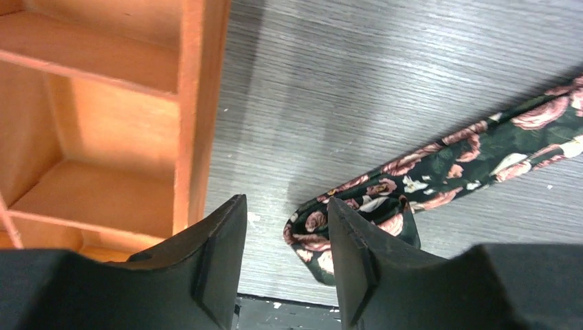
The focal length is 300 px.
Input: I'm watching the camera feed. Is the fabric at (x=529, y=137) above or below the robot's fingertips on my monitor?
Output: Above
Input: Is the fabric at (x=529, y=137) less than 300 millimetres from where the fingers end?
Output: Yes
